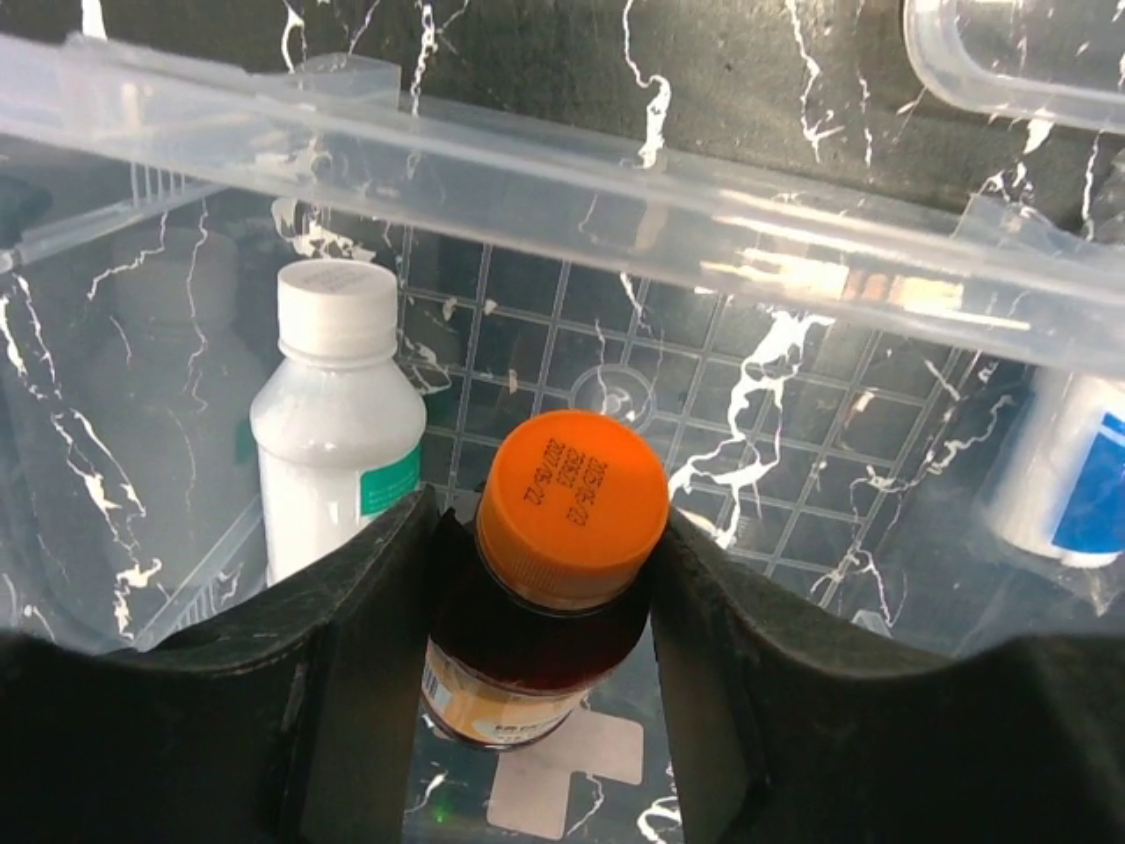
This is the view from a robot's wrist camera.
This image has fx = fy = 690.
Depth estimate for the white bottle @ (x=338, y=421), please. Answer in centimeters. Answer in a sentence.
=> The camera is separated from the white bottle @ (x=338, y=421) by 17.5 cm.
Check whether the width of the orange-capped bottle @ (x=545, y=584) is under 6.9 cm.
=> Yes.
For the log: distance between the white bottle @ (x=338, y=421) and the orange-capped bottle @ (x=545, y=584) in centimeters? Answer in a sentence.
=> The orange-capped bottle @ (x=545, y=584) lies at a distance from the white bottle @ (x=338, y=421) of about 9.0 cm.
